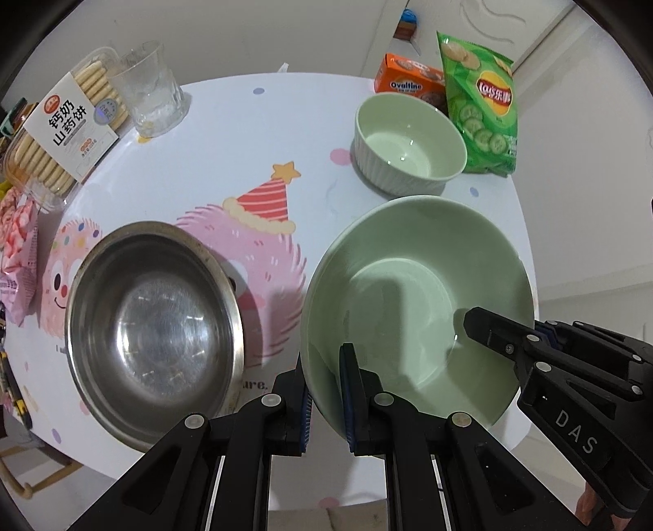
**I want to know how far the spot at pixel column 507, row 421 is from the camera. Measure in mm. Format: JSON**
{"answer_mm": 216}

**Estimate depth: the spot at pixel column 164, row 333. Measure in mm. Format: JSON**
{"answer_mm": 191}

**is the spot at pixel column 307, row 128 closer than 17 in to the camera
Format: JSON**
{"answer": true}

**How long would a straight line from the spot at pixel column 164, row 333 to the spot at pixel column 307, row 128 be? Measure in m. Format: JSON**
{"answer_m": 0.26}

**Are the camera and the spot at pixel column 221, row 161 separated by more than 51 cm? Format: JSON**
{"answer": false}

